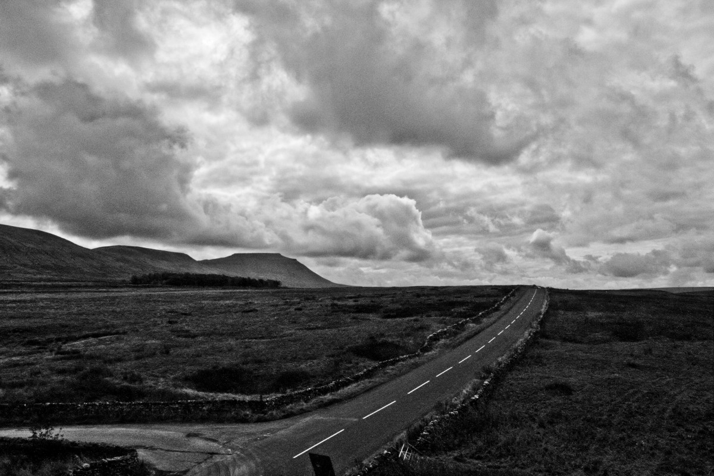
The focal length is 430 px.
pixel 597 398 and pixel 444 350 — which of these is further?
pixel 444 350

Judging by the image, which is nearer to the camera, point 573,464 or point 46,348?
point 573,464

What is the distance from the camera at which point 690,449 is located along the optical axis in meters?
24.0

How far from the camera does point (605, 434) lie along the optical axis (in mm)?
25281

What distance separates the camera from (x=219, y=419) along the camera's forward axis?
27.0 m

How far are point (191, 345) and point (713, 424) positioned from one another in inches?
2006

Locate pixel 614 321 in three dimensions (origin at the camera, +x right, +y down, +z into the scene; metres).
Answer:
(44.30, 14.39, 74.56)

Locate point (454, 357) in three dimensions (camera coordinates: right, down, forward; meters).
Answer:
(9.75, 11.94, 43.16)

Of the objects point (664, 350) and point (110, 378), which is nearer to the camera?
point (110, 378)

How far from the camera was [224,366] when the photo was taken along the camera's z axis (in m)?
42.6

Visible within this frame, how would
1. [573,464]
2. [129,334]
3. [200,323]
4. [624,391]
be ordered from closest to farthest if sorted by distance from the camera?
[573,464] → [624,391] → [129,334] → [200,323]

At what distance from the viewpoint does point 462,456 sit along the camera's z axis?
21.8m

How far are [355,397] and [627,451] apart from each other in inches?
654

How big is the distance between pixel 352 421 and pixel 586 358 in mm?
31423

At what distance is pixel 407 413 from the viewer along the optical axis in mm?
27047

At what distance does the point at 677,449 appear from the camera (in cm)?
2383

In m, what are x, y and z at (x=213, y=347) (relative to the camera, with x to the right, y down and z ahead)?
(-17.52, 13.37, 53.03)

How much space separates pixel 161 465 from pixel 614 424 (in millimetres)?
25953

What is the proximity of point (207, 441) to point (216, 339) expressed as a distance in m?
38.6

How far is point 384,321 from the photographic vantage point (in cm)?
7600

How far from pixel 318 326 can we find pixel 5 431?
1885 inches

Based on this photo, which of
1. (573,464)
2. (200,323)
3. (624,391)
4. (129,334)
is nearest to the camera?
(573,464)

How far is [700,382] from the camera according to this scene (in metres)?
37.3
